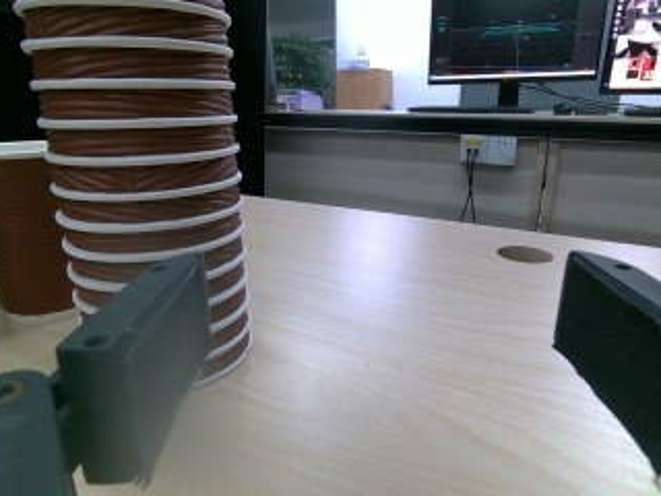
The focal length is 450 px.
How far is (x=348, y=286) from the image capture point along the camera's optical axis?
0.348 m

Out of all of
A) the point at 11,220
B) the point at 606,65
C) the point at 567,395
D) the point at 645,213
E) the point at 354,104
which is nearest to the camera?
the point at 567,395

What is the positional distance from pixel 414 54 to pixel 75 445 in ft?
14.519

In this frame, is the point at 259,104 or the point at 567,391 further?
the point at 259,104

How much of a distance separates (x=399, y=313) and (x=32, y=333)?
232 mm

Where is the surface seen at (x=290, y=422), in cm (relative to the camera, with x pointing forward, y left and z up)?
(20.0, 1.8, -7.8)

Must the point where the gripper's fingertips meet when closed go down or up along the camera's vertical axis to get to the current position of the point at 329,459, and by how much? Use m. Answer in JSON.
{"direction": "down", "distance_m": 0.078}

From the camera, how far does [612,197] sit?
1240 millimetres

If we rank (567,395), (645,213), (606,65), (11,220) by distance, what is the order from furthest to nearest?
(606,65) → (645,213) → (11,220) → (567,395)

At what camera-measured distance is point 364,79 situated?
14.066 ft

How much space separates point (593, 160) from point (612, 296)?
1.376 meters

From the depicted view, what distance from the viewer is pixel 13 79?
120.1cm

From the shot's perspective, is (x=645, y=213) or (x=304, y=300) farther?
(x=645, y=213)

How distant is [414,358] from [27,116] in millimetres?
1384

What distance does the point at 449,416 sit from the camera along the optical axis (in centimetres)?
20.2

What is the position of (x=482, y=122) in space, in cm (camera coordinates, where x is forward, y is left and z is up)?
(132.3, -45.3, 37.3)

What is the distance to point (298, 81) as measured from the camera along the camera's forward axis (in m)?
4.457

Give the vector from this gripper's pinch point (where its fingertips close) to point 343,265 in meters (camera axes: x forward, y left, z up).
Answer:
(0.279, 0.000, -0.009)

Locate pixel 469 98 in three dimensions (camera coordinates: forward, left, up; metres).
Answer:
(1.992, -0.627, 0.673)

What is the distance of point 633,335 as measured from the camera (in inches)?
3.05

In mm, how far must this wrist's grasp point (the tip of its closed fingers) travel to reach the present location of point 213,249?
122

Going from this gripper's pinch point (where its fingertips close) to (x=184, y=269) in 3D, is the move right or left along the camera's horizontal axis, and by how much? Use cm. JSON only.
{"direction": "left", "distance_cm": 4.3}

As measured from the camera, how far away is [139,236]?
0.196m

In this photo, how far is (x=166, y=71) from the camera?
18.3 centimetres

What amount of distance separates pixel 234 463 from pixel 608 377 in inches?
5.65

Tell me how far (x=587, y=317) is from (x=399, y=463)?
4.47 inches

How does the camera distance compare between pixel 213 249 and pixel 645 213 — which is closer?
pixel 213 249
